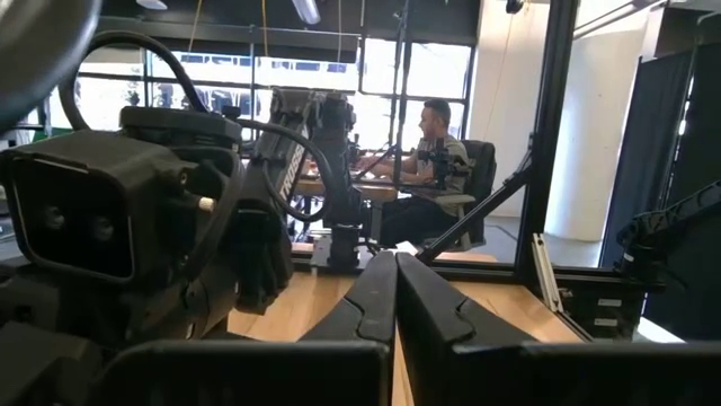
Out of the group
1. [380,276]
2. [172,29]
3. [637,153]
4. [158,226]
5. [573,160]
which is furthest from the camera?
[172,29]

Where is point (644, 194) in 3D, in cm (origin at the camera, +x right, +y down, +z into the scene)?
(195.8, -8.3, 250.5)

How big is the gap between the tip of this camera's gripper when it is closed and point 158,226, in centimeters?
9.5

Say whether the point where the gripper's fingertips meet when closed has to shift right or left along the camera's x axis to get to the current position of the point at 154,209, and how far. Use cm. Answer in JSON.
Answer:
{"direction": "left", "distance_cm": 8.9}

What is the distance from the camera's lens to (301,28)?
385.5 centimetres

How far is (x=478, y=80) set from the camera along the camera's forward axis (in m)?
3.735

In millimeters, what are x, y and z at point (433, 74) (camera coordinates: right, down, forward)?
(730, -1365, 3784)

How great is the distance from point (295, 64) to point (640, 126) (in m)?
3.175

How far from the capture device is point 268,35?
388.4 cm

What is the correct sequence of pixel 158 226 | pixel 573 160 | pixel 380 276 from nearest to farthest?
1. pixel 380 276
2. pixel 158 226
3. pixel 573 160

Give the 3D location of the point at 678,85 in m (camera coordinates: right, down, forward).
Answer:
(2.057, -0.789, 2.350)

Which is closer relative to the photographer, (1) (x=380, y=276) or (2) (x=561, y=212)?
(1) (x=380, y=276)

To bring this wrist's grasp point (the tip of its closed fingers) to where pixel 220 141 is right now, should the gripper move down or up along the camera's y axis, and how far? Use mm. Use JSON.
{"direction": "up", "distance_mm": 53}

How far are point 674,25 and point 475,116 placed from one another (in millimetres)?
1819

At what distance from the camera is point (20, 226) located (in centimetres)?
12.9

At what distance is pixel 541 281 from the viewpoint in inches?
26.51

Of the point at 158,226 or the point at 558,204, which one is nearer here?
the point at 158,226

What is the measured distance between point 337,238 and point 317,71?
3.536 metres

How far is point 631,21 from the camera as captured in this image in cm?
335.4

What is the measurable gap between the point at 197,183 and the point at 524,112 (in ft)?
13.382

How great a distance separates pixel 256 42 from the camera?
12.817 ft

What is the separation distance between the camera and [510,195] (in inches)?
27.28

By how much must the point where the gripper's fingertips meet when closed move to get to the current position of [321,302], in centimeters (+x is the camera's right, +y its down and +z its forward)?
(-7.8, 13.9, 49.0)

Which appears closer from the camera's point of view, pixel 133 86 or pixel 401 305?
pixel 401 305

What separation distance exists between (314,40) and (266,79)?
66.7cm

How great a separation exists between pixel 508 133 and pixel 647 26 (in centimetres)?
148.3

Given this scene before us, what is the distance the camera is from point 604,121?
3.457 meters
